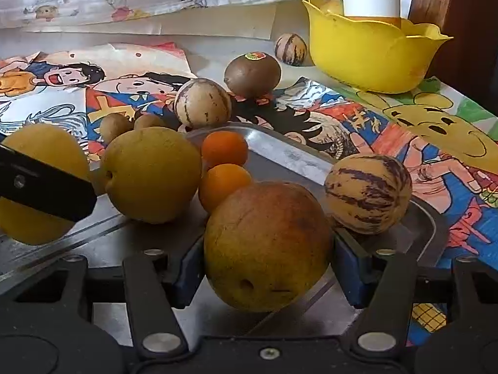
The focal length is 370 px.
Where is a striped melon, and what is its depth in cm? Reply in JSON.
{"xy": [367, 193], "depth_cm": 19.5}
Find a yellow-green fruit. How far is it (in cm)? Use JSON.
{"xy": [151, 181], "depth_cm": 17.9}
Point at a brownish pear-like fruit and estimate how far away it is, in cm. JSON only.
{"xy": [266, 244], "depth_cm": 11.2}
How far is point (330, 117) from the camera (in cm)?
36.6
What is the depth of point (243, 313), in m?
0.158
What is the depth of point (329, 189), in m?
0.215
